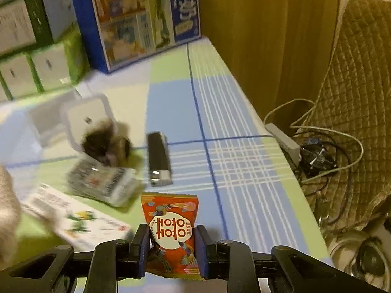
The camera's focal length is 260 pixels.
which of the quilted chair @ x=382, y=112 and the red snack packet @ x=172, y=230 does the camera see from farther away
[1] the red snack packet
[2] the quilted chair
2
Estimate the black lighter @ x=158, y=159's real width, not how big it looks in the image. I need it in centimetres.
2.5 centimetres
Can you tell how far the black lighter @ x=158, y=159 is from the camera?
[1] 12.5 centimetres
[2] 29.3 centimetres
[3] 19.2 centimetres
2
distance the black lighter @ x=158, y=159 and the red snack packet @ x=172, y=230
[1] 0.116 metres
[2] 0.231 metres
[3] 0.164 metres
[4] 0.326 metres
3
